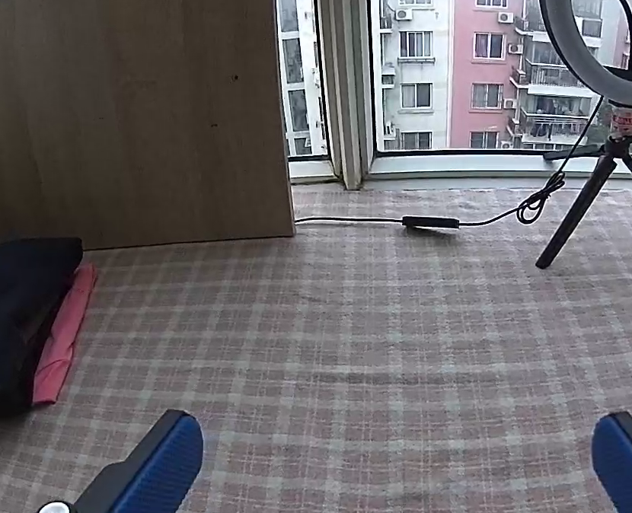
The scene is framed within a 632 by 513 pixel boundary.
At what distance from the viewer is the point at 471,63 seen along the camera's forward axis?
59.8 centimetres

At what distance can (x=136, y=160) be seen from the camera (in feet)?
1.871

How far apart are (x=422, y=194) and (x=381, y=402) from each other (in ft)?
1.133

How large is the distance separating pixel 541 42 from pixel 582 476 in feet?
1.866

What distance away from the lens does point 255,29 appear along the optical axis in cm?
48.6

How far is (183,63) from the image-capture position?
510 mm

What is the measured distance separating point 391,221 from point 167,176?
29.6cm

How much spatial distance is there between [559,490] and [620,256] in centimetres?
32.9

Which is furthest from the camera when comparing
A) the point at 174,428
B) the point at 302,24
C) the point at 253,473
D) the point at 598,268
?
the point at 302,24

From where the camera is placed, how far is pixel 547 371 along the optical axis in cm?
37.6

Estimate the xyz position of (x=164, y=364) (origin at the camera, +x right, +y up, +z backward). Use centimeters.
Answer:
(-15.7, -10.8, -45.0)

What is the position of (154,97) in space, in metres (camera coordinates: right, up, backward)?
(-0.205, 0.195, -0.531)

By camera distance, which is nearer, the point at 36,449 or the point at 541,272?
the point at 36,449

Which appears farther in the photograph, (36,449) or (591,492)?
(36,449)

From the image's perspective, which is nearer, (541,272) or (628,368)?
(628,368)

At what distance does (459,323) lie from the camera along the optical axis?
1.444 ft

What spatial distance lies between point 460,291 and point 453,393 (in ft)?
0.435

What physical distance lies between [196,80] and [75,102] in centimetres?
18.4

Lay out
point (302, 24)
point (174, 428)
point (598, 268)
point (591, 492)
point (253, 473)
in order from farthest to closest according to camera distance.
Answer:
1. point (302, 24)
2. point (598, 268)
3. point (253, 473)
4. point (591, 492)
5. point (174, 428)

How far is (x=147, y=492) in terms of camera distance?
85mm

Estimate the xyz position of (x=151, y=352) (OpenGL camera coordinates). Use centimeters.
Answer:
(-17.7, -9.8, -46.6)

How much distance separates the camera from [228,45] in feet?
1.631

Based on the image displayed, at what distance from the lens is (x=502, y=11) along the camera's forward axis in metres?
0.544
